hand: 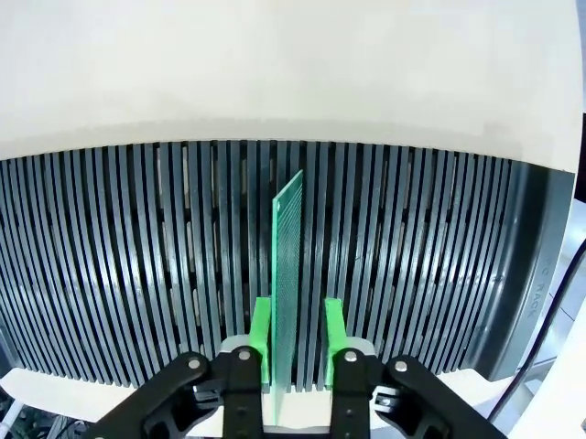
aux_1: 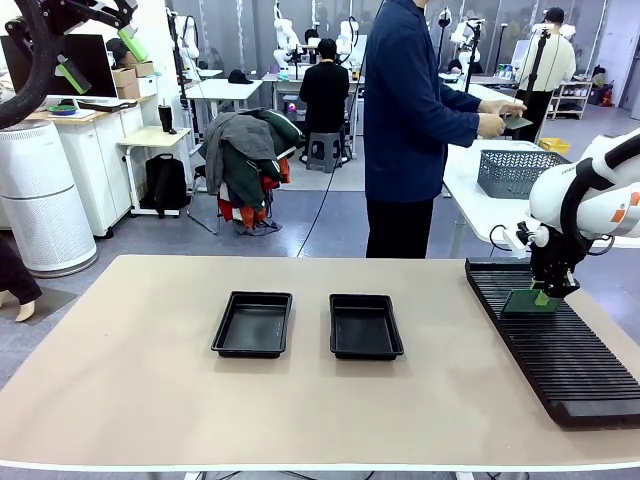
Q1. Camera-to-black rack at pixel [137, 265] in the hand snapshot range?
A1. 0.182 m

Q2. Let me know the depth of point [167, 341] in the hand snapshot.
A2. 0.206 m

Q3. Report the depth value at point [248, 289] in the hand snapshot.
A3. 0.199 m

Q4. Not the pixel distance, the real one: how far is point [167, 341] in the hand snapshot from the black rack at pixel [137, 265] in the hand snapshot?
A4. 0.060 m

